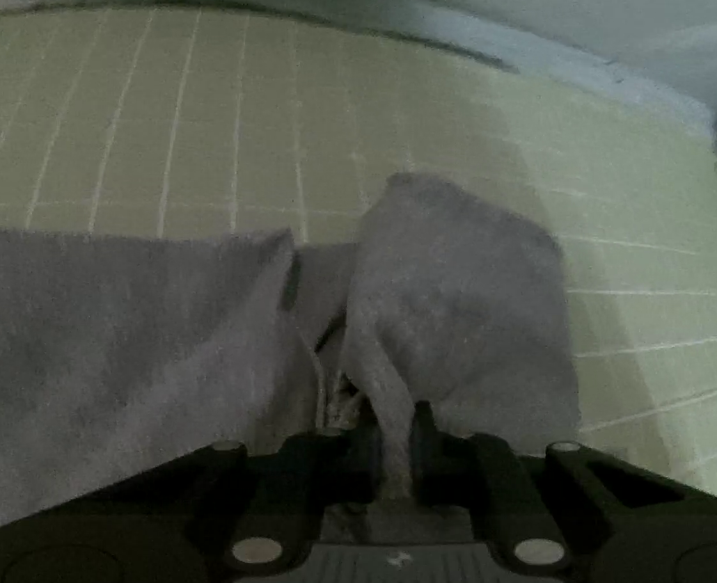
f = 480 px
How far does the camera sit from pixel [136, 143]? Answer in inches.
It's roughly 8.8 inches from the lens.

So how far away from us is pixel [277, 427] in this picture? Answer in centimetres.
Its depth is about 16.0 centimetres.

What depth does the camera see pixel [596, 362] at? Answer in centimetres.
That's 24.1 centimetres.

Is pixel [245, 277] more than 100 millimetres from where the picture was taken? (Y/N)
Y

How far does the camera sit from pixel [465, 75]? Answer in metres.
Maybe 0.355 metres.

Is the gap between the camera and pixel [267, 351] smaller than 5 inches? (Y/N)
N

